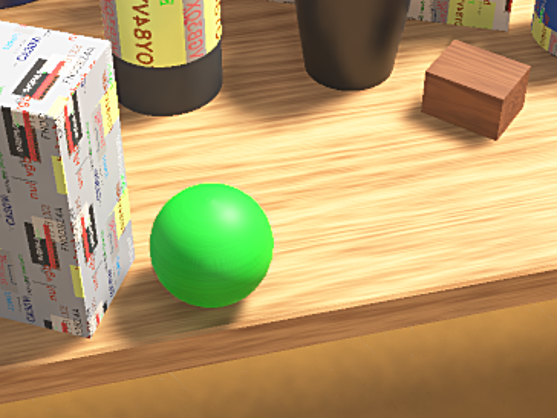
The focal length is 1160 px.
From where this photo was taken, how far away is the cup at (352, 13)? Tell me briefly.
Around 722 mm.

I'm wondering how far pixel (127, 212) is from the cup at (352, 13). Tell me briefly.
Straight line: 199 mm.

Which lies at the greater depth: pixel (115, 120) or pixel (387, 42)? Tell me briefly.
The farther one is pixel (387, 42).

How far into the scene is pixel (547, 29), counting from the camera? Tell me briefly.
Approximately 792 mm.

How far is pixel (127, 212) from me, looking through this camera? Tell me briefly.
634 mm or so.

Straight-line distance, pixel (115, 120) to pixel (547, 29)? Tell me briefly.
Straight line: 345 mm.

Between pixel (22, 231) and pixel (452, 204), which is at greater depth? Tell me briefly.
Pixel (452, 204) is farther.

